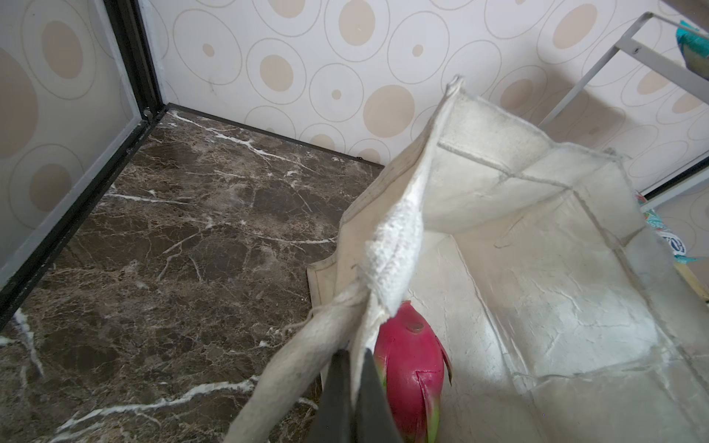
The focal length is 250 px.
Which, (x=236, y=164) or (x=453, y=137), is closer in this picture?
(x=453, y=137)

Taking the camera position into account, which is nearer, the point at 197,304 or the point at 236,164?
the point at 197,304

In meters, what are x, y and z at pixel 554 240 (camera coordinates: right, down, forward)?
(0.175, 0.015, 0.212)

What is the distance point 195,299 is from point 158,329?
4.1 centimetres

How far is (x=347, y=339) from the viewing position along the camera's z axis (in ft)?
0.270

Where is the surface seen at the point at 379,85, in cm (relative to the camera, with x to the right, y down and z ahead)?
(5.3, -24.3, 46.8)

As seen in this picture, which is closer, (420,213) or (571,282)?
(420,213)

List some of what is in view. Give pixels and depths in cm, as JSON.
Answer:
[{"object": "strap handle", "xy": [306, 360], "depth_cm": 7.8}, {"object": "pink dragon fruit", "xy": [413, 364], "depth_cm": 24.7}]

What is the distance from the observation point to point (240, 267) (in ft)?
1.072

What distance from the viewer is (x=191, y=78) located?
44.6 cm

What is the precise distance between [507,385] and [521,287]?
0.109 metres

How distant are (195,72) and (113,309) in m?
0.383

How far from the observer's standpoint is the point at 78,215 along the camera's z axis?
339 millimetres

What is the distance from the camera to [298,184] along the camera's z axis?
443 millimetres

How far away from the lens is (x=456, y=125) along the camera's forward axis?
0.436 ft

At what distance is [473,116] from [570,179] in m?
0.110

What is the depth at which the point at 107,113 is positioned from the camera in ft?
1.285

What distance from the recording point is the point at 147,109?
0.456 metres
